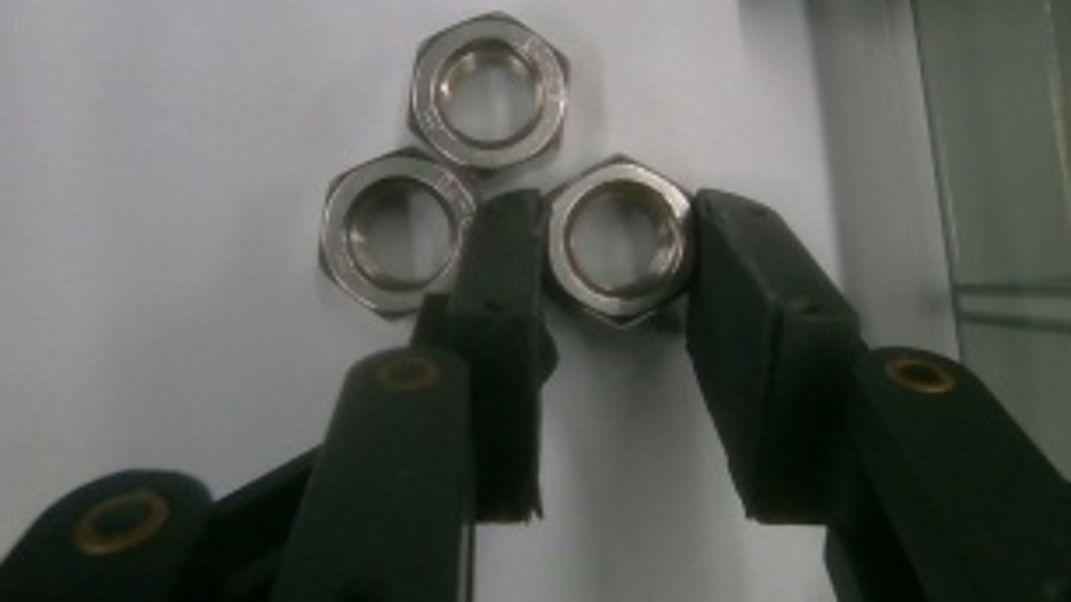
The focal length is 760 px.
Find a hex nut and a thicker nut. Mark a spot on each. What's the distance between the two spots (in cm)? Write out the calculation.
Hex nut: at (624, 180), depth ≈ 8.9 cm
Thicker nut: at (491, 36), depth ≈ 10.2 cm
Offset in the image plane ≈ 2.6 cm
Depth offset = 10.2 − 8.9 = 1.3 cm
Distance = √(offset in the image plane² + depth offset²) = √(2.6² + 1.3²) = 2.9 cm
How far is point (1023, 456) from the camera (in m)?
0.057
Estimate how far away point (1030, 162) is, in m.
0.088
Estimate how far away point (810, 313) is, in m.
0.069
